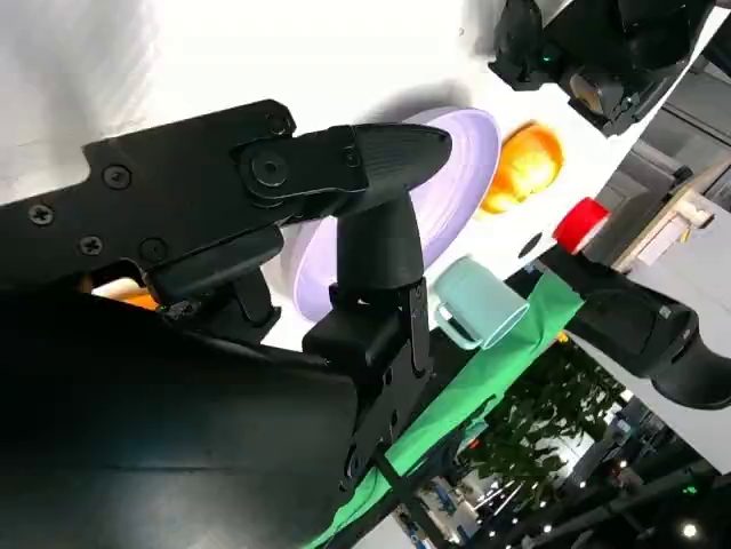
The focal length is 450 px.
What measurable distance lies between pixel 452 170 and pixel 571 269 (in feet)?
4.64

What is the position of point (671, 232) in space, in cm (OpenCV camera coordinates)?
(141.5, -21.1, 205.5)

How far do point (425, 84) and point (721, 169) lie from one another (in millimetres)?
2424

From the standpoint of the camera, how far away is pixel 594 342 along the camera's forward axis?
1.53 metres

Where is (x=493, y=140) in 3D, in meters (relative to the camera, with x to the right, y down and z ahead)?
(0.098, -0.105, 0.340)

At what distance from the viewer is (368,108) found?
25.7cm

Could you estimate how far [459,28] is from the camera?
261 mm

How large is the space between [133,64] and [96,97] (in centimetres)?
1.8

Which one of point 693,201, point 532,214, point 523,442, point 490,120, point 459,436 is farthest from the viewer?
point 523,442

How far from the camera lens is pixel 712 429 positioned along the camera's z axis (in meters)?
2.21

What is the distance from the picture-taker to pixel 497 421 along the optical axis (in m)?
4.21

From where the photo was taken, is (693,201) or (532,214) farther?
(693,201)

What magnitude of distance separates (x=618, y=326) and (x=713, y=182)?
1180 millimetres

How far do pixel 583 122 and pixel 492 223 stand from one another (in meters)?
0.15

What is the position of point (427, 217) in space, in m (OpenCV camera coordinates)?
(0.054, -0.053, 0.395)

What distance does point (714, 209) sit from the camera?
76.97 inches

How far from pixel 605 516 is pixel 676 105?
155.33 inches

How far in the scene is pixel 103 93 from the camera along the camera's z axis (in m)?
0.16

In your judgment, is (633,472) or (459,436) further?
(633,472)

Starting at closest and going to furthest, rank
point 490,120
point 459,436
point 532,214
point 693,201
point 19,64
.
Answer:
point 19,64
point 490,120
point 532,214
point 459,436
point 693,201

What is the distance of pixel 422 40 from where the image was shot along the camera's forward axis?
9.75 inches

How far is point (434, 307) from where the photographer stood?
58.8 centimetres

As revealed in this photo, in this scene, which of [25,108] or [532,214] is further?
[532,214]
